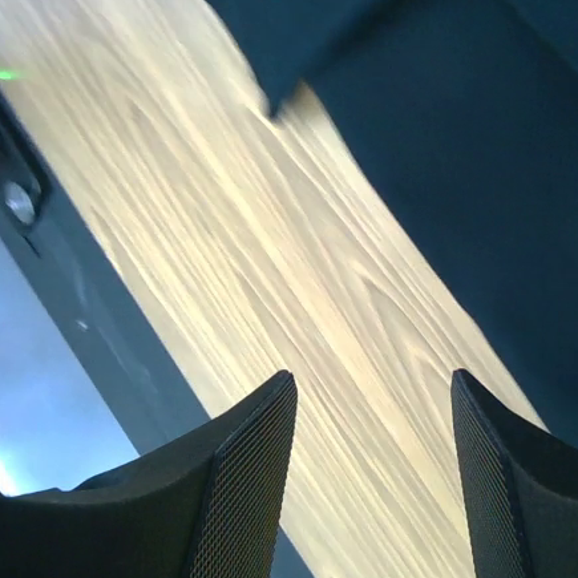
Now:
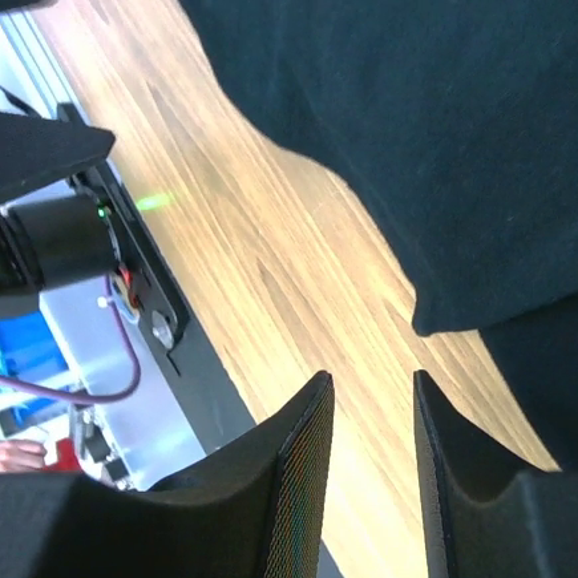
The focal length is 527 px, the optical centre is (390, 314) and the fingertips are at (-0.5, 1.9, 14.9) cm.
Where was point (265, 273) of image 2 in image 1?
[137, 113]
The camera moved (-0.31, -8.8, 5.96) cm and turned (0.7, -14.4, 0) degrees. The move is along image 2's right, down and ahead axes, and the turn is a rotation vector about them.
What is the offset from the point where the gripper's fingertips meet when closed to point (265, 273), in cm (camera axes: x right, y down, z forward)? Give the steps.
Match in image 1: (137, 113)
Lens distortion: small
With the camera's turn undone = (137, 113) rotated by (-0.7, 14.4, 0) degrees = (286, 136)
Shift in y = 136 − 273 = -137 px
Pixels from centre = 136 − 314 = -178 px
Depth = (focal length × move down − pixels from centre × move ahead) / shift = (527 × (-8.8) − (-178) × 5.96) / (-137) = (-4637.6 − (-1060.88)) / (-137) = -3576.72 / (-137) = 26.1 cm
Right of the camera = (x − centre x) × depth / focal length = (265 − 390) × 26.1 / 527 = -6.2 cm
Down from the camera = (y − centre y) × depth / focal length = (273 − 314) × 26.1 / 527 = -2.0 cm
Offset = (right, down, depth) − fingertips = (-6.2, -2.0, 26.1) − (-0.5, 1.9, 14.9) = (-5.7, -3.9, 11.2) cm
Between the fingers? no
